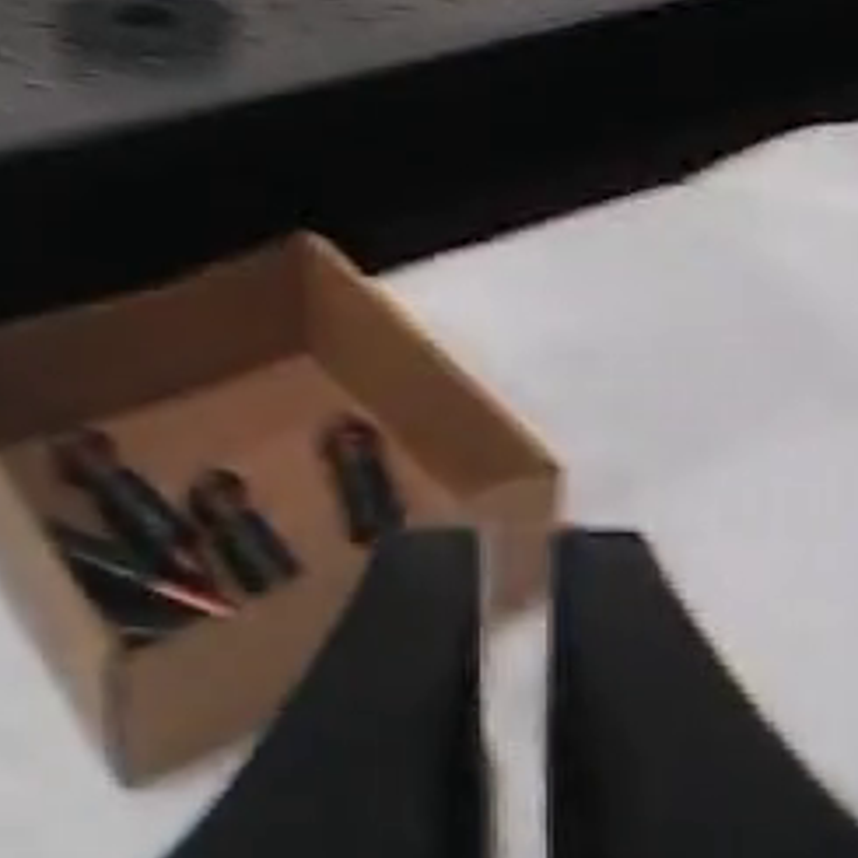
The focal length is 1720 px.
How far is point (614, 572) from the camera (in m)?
0.107
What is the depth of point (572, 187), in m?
0.783
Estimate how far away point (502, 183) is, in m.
0.781
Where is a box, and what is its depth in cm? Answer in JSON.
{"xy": [229, 365], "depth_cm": 62.4}
